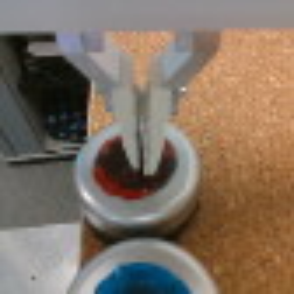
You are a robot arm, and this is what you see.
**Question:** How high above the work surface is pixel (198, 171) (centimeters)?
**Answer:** About 3.2 centimeters

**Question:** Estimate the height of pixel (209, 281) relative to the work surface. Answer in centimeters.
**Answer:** About 3.7 centimeters

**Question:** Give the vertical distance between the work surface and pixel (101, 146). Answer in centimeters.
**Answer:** About 4.1 centimeters

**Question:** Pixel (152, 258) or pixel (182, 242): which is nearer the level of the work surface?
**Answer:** Pixel (182, 242)

